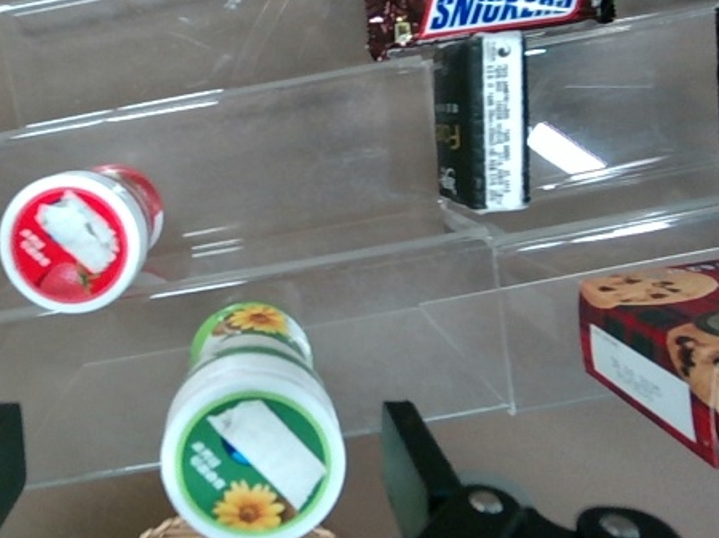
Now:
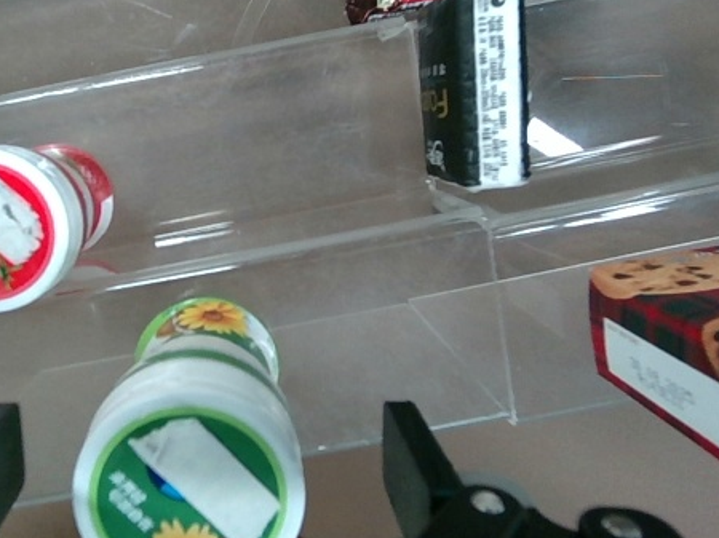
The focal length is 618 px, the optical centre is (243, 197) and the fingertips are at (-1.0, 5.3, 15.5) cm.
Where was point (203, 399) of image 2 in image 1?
[266, 385]
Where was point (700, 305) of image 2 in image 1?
[668, 315]
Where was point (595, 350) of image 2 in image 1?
[583, 351]
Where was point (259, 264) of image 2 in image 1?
[296, 274]
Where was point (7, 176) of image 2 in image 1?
[89, 199]
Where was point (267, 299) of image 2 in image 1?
[302, 304]
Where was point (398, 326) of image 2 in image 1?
[414, 328]
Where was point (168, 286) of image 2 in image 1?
[217, 292]
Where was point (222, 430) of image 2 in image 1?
[281, 409]
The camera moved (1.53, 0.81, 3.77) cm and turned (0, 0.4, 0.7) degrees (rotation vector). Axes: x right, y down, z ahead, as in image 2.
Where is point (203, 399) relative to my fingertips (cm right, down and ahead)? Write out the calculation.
In image 1: (266, 385)
Lens distortion: small
Without the rotation = (266, 385) rotated by (0, -0.4, -0.7) degrees = (264, 385)
Parallax in x = 264 - 203 = 61 px
Pixels from centre = 264 - 243 = 21 px
Depth = (focal length × move right - pixels from centre × move ahead) / parallax = (618 × 1.53 - 21 × 3.77) / 61 = (945.54 - 79.17) / 61 = 866.37 / 61 = 14.2 cm
Right of the camera = (x - centre x) × depth / focal length = (203 - 243) × 14.2 / 618 = -0.9 cm
Down from the camera = (y - centre y) × depth / focal length = (399 - 197) × 14.2 / 618 = 4.6 cm
Offset = (right, down, depth) - fingertips = (-0.9, 4.6, 14.2) - (-1.0, 5.3, 15.5) = (0.1, -0.7, -1.3) cm
Between the fingers? yes
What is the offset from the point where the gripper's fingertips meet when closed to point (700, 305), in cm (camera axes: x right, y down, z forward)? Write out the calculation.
In image 1: (668, 315)
Lens distortion: small
Without the rotation = (668, 315) rotated by (0, -0.4, -0.7) degrees = (663, 309)
Parallax in x = 663 - 700 = -37 px
Pixels from centre = 663 - 243 = 420 px
Depth = (focal length × move right - pixels from centre × move ahead) / parallax = (618 × 1.53 - 420 × 3.77) / (-37) = (945.54 - 1583.4) / (-37) = -637.86 / (-37) = 17.2 cm
Right of the camera ≈ 12.9 cm
Down from the camera ≈ 3.0 cm
Offset = (right, down, depth) - fingertips = (12.9, 3.0, 17.2) - (-1.0, 5.3, 15.5) = (13.9, -2.3, 1.7) cm
Between the fingers? no
